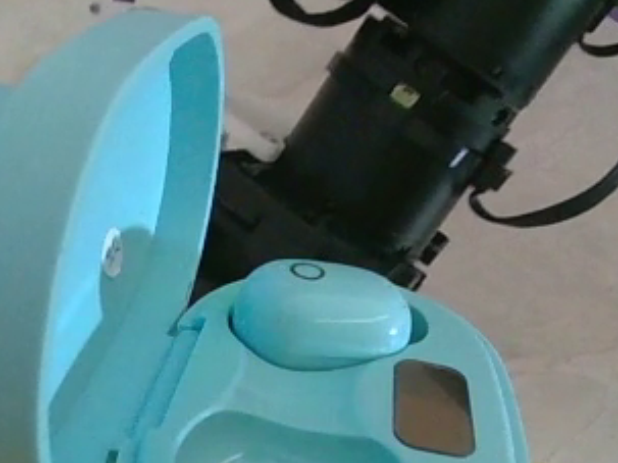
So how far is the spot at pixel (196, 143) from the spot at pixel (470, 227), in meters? About 0.396 meters.
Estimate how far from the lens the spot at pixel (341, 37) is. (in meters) Depth: 0.593 meters.
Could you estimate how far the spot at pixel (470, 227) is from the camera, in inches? Somewhere near 19.0 inches.
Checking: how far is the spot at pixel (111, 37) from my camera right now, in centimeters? Estimated at 7.2 centimeters.
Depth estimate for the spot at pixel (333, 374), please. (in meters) Looks like 0.089 meters.
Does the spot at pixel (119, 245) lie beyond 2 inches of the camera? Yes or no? Yes.
